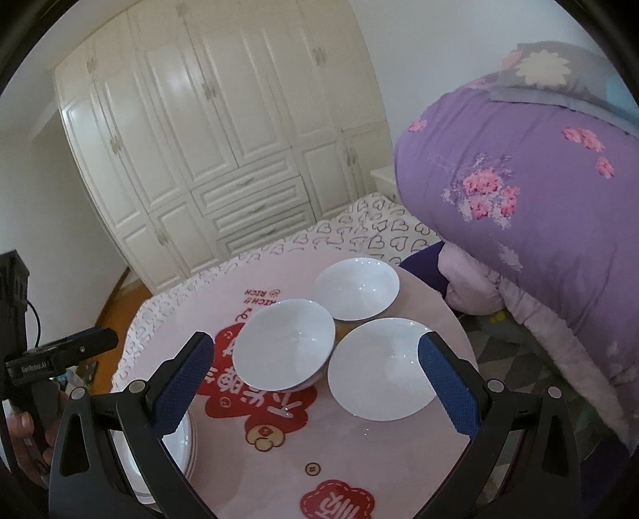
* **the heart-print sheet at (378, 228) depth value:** 124.9 centimetres
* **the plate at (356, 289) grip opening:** 11.6 centimetres
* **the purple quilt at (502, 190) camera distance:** 27.7 centimetres
